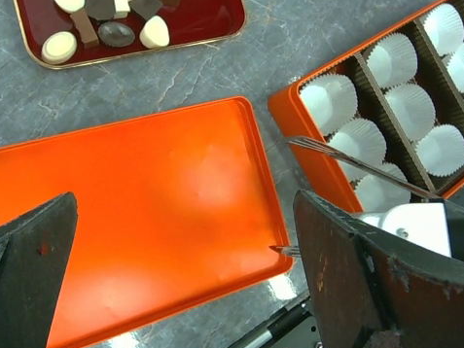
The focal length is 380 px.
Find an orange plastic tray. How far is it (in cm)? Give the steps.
Pixel: (179, 223)
Edge pixels: (88, 128), (141, 325)
Span in pixels = sqrt((141 - 88)^2 + (325 - 128)^2) = 204 px
Physical span ≈ 20.5 cm
Distance from the camera = focal length * physical span / span in pixels = 380 * 20.5 / 204 = 38.2 cm
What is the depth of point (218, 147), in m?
0.424
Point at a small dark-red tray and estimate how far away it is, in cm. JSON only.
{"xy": [209, 14], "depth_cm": 43.9}
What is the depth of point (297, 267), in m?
0.432
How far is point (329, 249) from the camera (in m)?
0.113
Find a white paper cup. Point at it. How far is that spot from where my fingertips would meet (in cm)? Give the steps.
Where the fingertips would meet: at (184, 201), depth ≈ 14.9 cm
White paper cup: at (443, 150), depth ≈ 46.2 cm
Ahead = object depth - fingertip depth = 46.2 - 14.9 = 31.3 cm
Right of the fingertips ≈ 31.3 cm
Down from the fingertips ≈ -2.3 cm
Distance = sqrt(ahead^2 + right^2 + down^2) = sqrt(31.3^2 + 31.3^2 + (-2.3)^2) = 44.3 cm
